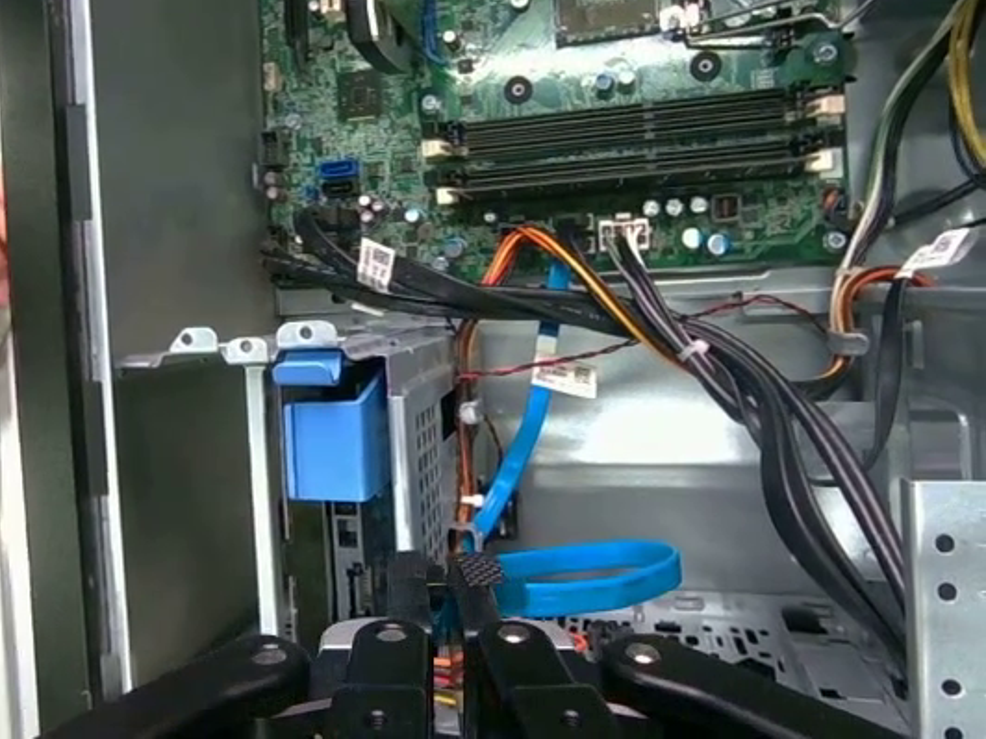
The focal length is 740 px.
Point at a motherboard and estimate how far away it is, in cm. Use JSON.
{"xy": [510, 39], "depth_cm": 31.6}
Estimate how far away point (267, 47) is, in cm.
34.9
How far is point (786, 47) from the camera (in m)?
0.28
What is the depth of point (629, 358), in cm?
32.3
